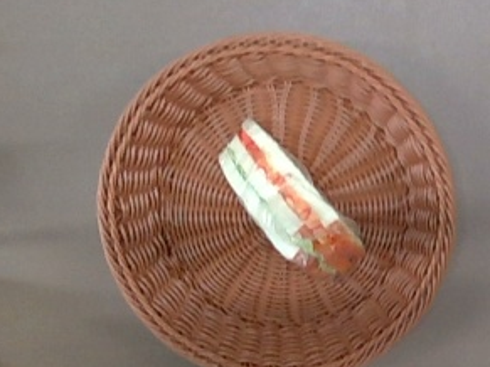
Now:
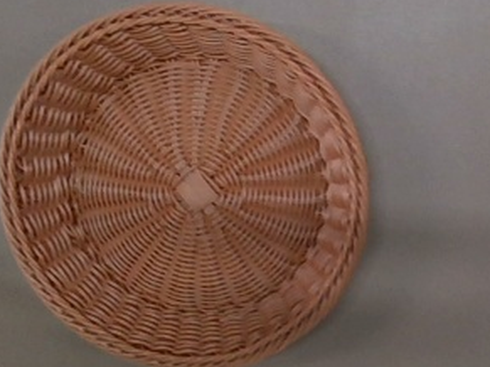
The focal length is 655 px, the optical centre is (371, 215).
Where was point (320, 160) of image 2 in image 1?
[399, 167]
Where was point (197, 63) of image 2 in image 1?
[273, 87]
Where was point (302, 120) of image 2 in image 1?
[378, 130]
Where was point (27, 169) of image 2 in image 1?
[125, 208]
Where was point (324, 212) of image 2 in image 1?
[407, 216]
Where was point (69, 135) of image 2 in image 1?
[157, 171]
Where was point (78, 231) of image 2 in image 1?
[173, 261]
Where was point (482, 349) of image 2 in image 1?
out of view
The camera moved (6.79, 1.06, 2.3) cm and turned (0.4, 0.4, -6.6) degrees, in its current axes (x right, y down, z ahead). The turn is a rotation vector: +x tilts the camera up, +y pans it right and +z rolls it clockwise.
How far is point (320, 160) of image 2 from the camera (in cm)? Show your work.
Match in image 1: (399, 167)
Lens distortion: small
Corrected for the turn = (399, 167) rotated by (-0.4, -0.4, 6.6) degrees = (399, 175)
Disparity in x = 399 - 320 = 79 px
Pixels from centre = 399 - 371 = 28 px
Depth = (focal length × move right - pixels from centre × move ahead) / disparity = (655 × 6.79 - 28 × 2.3) / 79 = (4447.45 - 64.4) / 79 = 4383.05 / 79 = 55.5 cm
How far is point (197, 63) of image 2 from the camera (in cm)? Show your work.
Match in image 1: (273, 87)
Lens distortion: small
Corrected for the turn = (273, 87) rotated by (-0.4, -0.4, 6.6) degrees = (284, 81)
Disparity in x = 284 - 197 = 87 px
Pixels from centre = 284 - 371 = -87 px
Depth = (focal length × move right - pixels from centre × move ahead) / disparity = (655 × 6.79 - (-87) × 2.3) / 87 = (4447.45 - (-200.1)) / 87 = 4647.55 / 87 = 53.4 cm
